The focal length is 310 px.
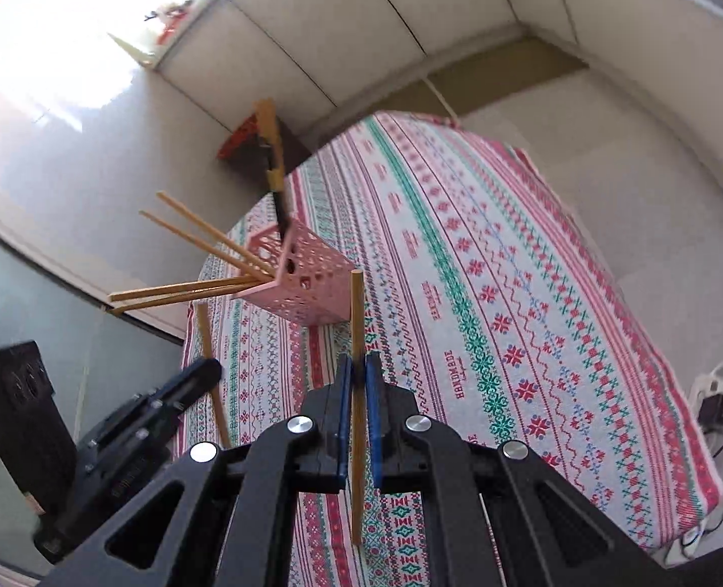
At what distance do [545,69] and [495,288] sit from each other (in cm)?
91.5

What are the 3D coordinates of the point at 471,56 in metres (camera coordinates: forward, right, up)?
(0.866, 0.419, 0.897)

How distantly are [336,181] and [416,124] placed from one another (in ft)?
0.481

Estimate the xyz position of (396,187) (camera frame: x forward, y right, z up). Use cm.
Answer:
(36.6, 4.3, 13.1)

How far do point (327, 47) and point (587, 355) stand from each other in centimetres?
114.4

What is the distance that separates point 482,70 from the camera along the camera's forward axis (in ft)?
2.608

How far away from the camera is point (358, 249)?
353 mm

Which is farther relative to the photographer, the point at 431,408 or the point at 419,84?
the point at 419,84

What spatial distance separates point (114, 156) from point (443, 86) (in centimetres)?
106.1

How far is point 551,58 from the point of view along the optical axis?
640 millimetres

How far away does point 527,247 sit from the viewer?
0.236 meters

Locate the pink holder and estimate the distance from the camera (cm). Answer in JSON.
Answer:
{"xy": [309, 282], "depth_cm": 28.0}

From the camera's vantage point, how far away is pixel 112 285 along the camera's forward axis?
44.7 cm

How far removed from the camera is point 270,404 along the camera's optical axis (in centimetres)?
32.8

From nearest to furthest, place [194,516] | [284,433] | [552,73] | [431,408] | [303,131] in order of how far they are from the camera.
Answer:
[194,516]
[284,433]
[431,408]
[552,73]
[303,131]

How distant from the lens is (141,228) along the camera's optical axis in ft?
2.087

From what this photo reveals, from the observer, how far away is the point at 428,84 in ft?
3.028

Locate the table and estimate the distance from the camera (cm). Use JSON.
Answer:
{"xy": [516, 307], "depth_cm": 22.2}

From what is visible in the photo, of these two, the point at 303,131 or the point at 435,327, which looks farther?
the point at 303,131
